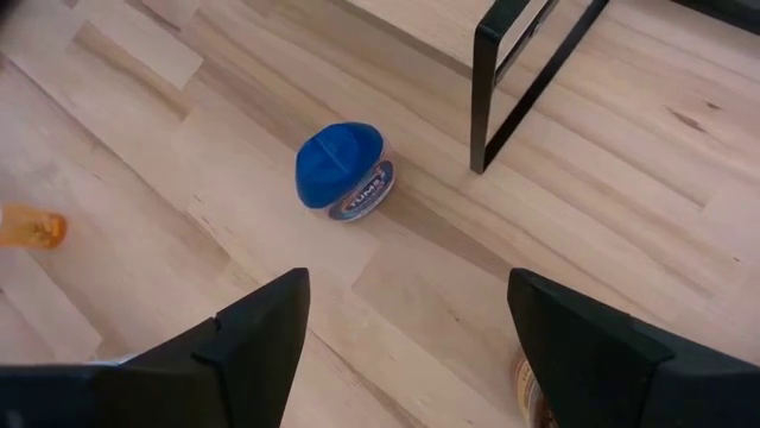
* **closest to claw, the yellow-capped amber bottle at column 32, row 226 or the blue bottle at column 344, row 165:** The blue bottle.
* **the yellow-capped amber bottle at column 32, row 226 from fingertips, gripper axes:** Left: 34.6 cm, then down: 8.4 cm, then forward: 24.7 cm.
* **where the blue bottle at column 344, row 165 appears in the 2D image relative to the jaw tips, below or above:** Above.
